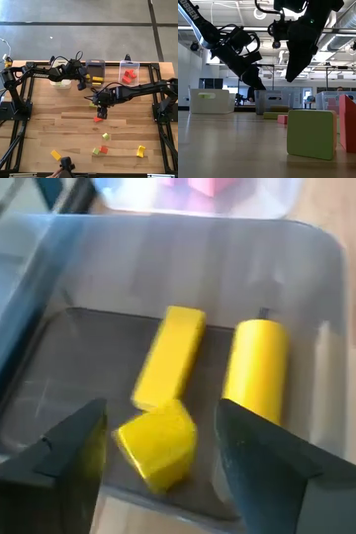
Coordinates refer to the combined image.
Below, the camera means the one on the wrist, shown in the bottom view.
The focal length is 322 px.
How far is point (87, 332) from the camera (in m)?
0.240
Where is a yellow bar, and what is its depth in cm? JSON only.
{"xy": [170, 358], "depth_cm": 19.5}
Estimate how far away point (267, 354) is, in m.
0.173
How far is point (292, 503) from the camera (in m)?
0.066
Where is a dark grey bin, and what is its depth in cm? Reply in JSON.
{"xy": [317, 296], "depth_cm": 15.0}
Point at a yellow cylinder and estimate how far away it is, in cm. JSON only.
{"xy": [256, 370], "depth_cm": 17.0}
